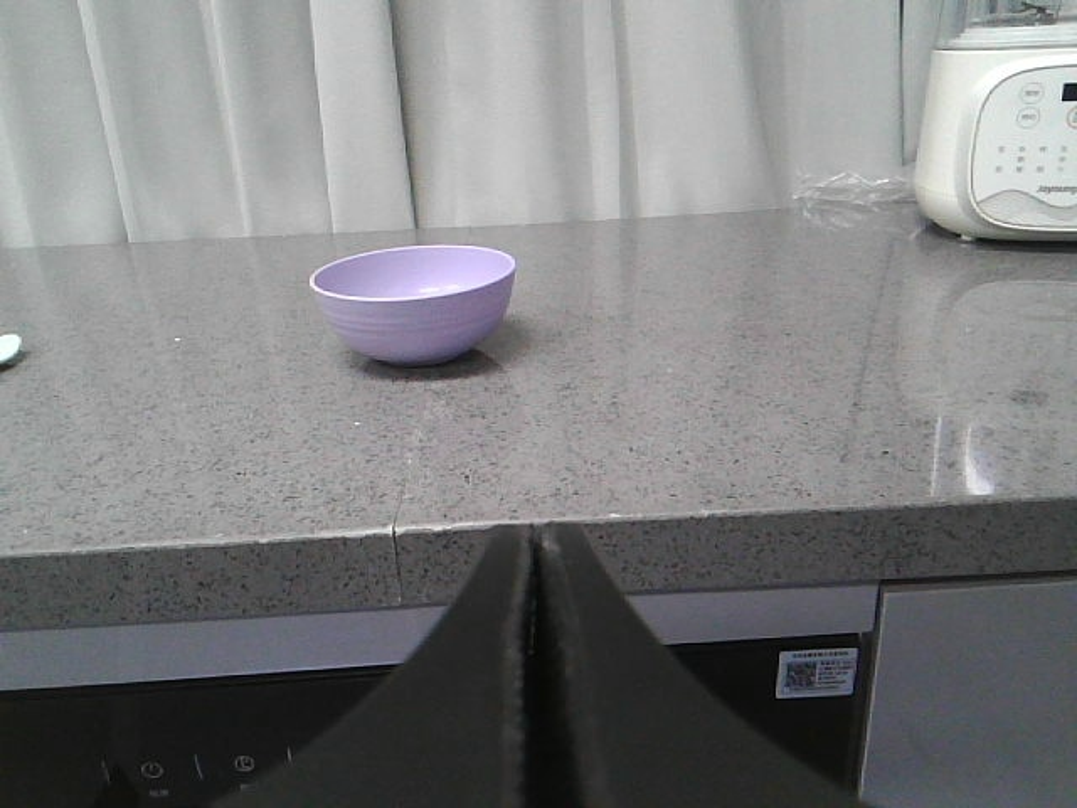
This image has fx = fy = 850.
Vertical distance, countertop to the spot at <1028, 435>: 0 millimetres.
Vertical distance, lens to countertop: 197 millimetres.
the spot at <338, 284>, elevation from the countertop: 46 millimetres.
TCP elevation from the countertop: 123 millimetres.
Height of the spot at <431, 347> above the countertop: 23 millimetres.
